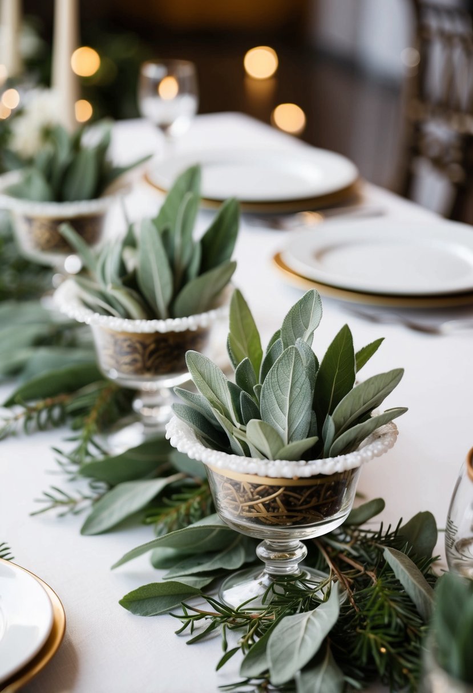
> I need the actual distance from the gold-rimmed plate @ (263, 177) to the eucalyptus leaf @ (187, 539), not the on-screen one.
86.8 cm
> wondering how long the gold-rimmed plate @ (263, 177) is
24.6 cm
> What's the straight distance from the bunch of sage leaves @ (285, 391) over to the glass compote bowl @ (279, 503)?
5.9 cm
> What's the camera depth reading for the eucalyptus leaf @ (187, 539)?
74.7 cm
> At what distance from the camera does the bunch of sage leaves @ (285, 391) appear?
68.2 cm
